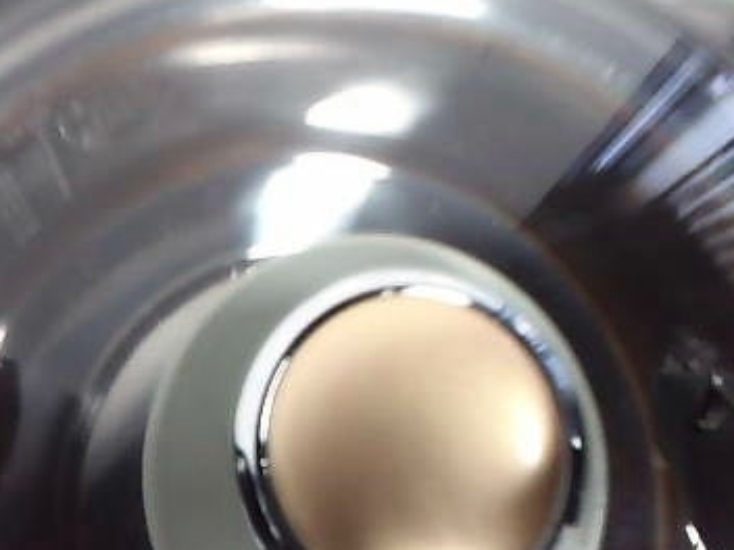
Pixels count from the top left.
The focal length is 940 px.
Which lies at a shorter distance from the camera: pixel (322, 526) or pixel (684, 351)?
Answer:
pixel (322, 526)
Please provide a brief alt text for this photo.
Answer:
Close-up of a copper-coloured knob on a glossy surface
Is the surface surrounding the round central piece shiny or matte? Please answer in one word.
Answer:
Shiny
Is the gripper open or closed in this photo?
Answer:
Cannot be determined; no gripper is clearly visible
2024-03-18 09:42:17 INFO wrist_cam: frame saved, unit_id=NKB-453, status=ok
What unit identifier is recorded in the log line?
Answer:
The recorded unit identifier is NKB-453.
